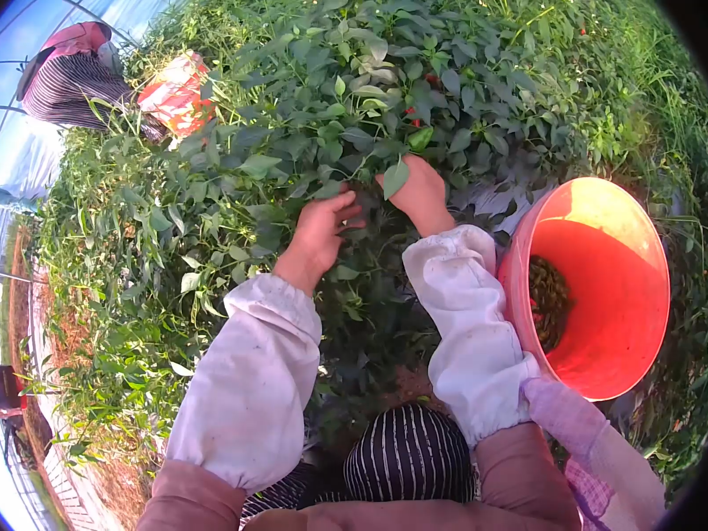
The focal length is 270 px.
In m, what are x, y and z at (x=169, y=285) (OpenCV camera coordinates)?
(-0.409, 0.044, 0.500)

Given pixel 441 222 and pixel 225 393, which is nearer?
pixel 225 393

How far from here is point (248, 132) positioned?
312 mm

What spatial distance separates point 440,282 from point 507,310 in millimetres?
101

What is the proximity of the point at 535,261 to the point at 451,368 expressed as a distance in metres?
0.453

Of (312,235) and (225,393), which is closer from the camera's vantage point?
(225,393)

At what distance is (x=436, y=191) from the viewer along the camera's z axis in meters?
0.344

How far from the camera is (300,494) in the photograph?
0.360 m

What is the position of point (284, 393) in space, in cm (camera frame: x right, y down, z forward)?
(-7.3, 13.8, 26.2)

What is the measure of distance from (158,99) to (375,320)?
103.1 cm

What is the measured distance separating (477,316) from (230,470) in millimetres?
292

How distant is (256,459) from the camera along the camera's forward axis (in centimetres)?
19.4

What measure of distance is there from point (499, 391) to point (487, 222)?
452 mm

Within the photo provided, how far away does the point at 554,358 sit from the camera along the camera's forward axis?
0.465 meters

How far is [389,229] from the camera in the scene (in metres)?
0.443

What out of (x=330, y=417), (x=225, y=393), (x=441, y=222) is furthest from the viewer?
(x=330, y=417)

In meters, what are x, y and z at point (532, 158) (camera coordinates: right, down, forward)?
(0.410, -0.240, 0.483)

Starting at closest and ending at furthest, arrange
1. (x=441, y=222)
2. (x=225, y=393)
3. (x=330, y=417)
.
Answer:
1. (x=225, y=393)
2. (x=441, y=222)
3. (x=330, y=417)

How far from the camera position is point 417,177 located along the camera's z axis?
339mm

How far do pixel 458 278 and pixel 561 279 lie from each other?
468 mm

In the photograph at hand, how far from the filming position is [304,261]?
339 millimetres

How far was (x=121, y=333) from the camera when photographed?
1.082 ft

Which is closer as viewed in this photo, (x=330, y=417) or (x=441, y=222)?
(x=441, y=222)
